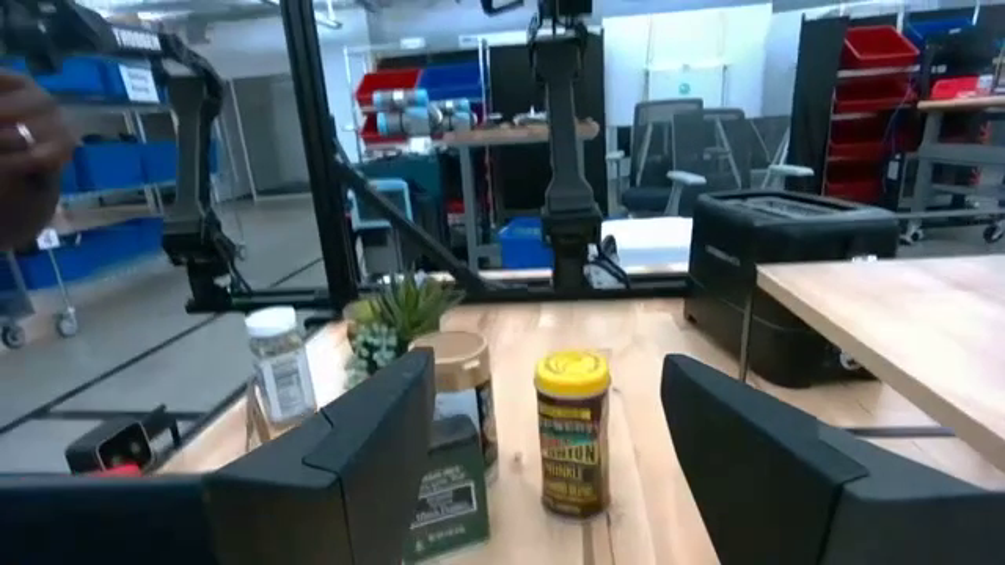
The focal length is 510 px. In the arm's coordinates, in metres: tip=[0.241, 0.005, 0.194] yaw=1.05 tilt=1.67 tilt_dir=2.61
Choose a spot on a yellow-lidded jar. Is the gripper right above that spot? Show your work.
Yellow-lidded jar: pixel (572, 433)
Where the gripper would land: below the image
Error right in the image ≈ 0.023 m
Error up in the image ≈ 0.192 m
Image right, in the arm's axes = (cos(yaw), sin(yaw)) = (cos(1.05), sin(1.05)) = (0.498, 0.867)
Image up, in the arm's axes = (-sin(yaw), cos(yaw)) = (-0.867, 0.498)
Move = error right · image right + error up · image up = 0.023 · (0.498, 0.867) + 0.192 · (-0.867, 0.498) = (-0.155, 0.116) m
Goal = tip + move = (0.241, 0.005) + (-0.155, 0.116) = (0.086, 0.121) m
Distance to move = √((-0.155)² + 0.116²) = 0.194 m
Lined up (within 0.02 m)? 0.194 ≥ 0.02, so no
